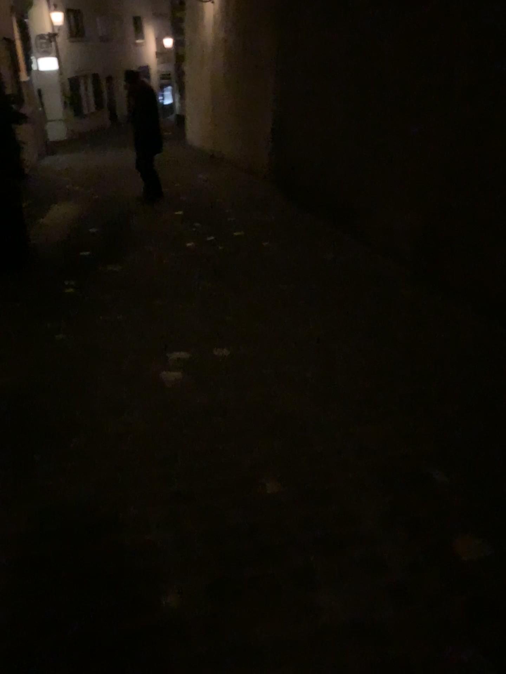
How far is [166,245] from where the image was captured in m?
4.95

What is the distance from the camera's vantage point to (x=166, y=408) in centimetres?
252

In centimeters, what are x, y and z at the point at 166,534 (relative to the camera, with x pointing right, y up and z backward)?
(-27, -65, -178)

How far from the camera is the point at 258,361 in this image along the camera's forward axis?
116 inches

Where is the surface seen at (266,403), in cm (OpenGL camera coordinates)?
(7, -33, -255)

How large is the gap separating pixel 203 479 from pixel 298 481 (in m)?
0.35

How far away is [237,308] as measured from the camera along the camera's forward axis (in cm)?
365

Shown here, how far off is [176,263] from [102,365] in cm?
176

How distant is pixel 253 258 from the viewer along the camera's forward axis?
468 centimetres

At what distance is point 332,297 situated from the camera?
3742mm

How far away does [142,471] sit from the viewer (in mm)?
2088

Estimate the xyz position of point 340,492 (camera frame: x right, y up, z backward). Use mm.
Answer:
(311, -575, -1978)

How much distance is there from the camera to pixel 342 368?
282 centimetres

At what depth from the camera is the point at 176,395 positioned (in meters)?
2.63
